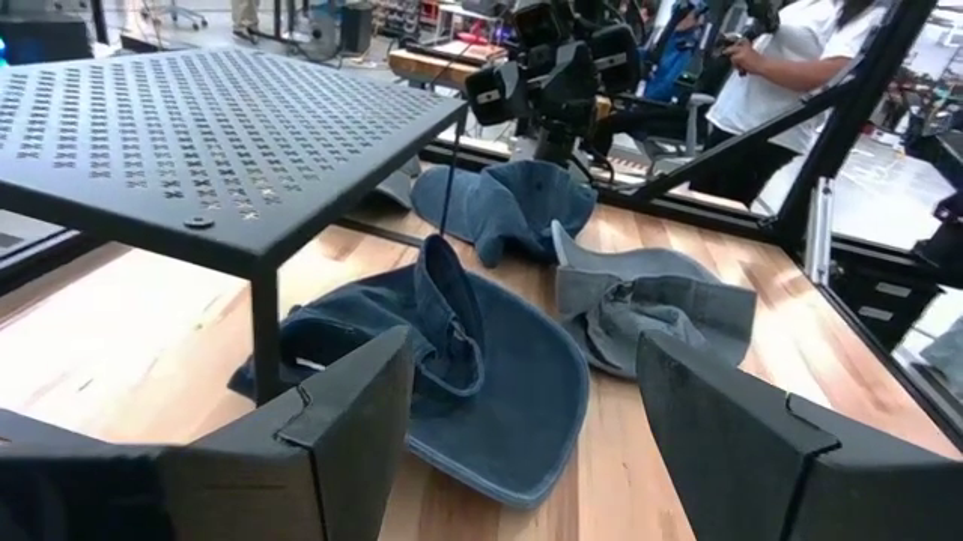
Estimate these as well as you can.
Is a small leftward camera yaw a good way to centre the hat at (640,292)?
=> no
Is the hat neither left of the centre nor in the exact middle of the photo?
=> yes
